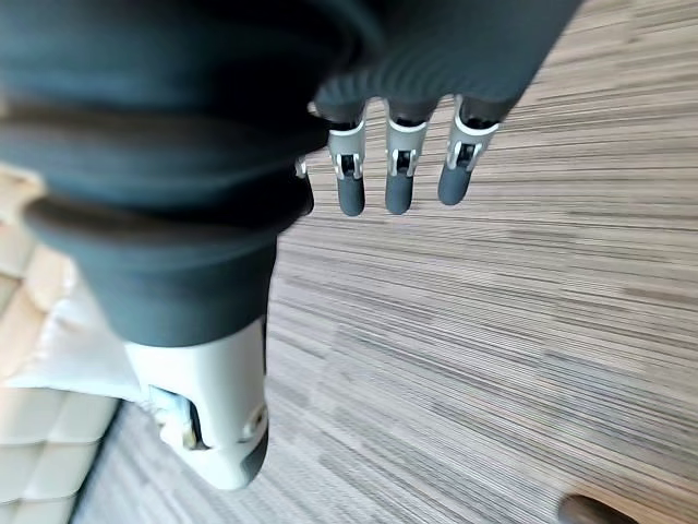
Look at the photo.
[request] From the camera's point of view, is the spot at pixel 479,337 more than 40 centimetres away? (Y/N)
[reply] Y
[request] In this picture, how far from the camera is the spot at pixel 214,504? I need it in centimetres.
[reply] It's about 84.4 centimetres away.
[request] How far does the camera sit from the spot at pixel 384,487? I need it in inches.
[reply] It's roughly 24.4 inches from the lens.
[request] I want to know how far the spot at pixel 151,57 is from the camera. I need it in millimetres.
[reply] Roughly 37 millimetres.
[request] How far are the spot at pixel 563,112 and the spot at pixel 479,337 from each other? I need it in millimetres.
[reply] Somewhere around 450 millimetres.
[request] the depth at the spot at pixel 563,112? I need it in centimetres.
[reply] Somewhere near 64.3 centimetres.
